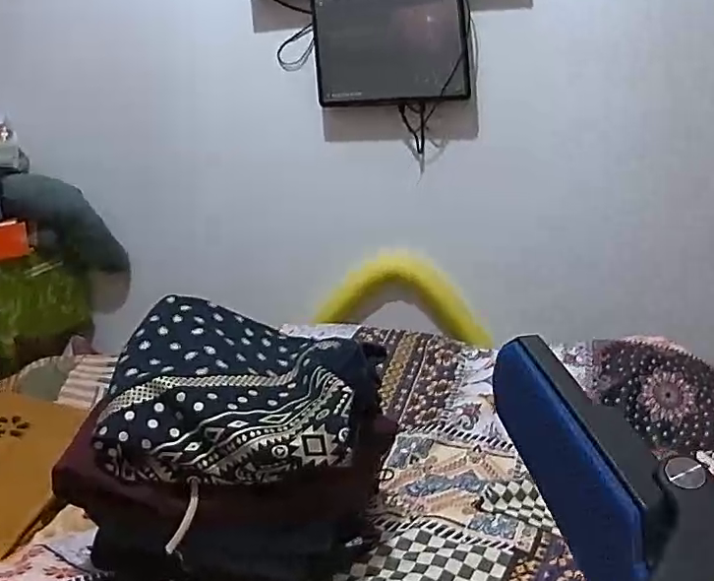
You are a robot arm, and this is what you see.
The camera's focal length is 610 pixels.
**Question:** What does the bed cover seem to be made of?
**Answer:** It seems to be made of printed fabric.

**Question:** Checking: how far is the spot at (244, 5) from my camera right now? No need to be exact. Reply in plain English.
**Answer:** Along the camera's viewing axis, the spot at (244, 5) is 1.5 metres out.

**Question:** Of the yellow foam arch at (401, 290) and the spot at (194, 568), which sits deeper in the scene? Reply in plain English.
**Answer:** Comparing the spot at (194, 568) and the yellow foam arch at (401, 290), the more distant object is the yellow foam arch at (401, 290).

**Question:** Taking depth into account, what's the distance between the yellow foam arch at (401, 290) and the spot at (25, 332)? No need to be exact. Reply in plain English.
**Answer:** The segment joining the yellow foam arch at (401, 290) and the spot at (25, 332) has a length of 1.0 metres.

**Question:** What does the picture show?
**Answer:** A stack of folded dark clothes sits on a bed with a patterned cover, with a yellow arch shape behind it and a dark screen on the wall.

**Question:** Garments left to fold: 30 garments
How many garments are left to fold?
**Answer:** There are 30 garments left to fold.

